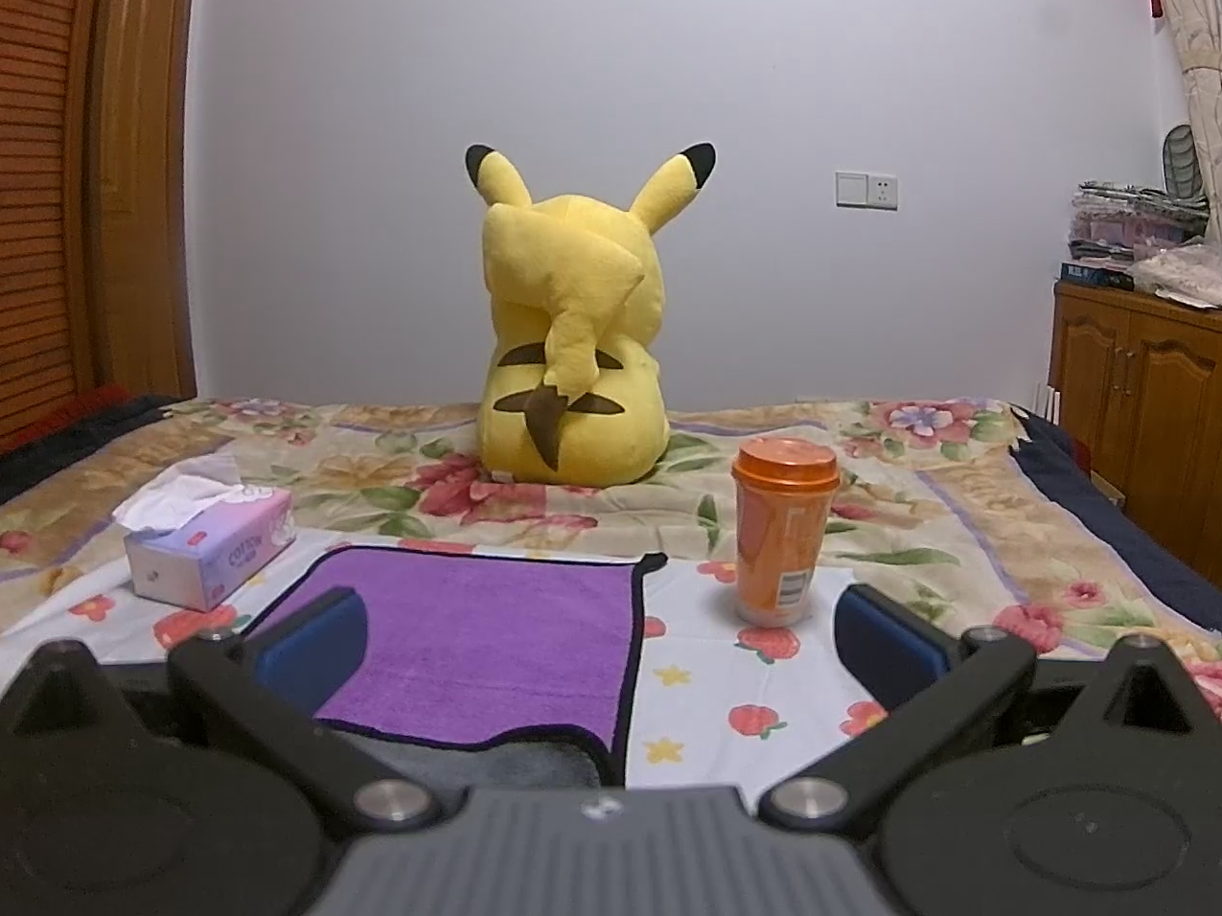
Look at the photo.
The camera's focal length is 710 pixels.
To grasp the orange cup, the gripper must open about 6.4 centimetres.
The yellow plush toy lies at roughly 82.3 centimetres from the camera.
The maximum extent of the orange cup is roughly 14.4 centimetres.
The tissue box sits 48.7 centimetres from the camera.
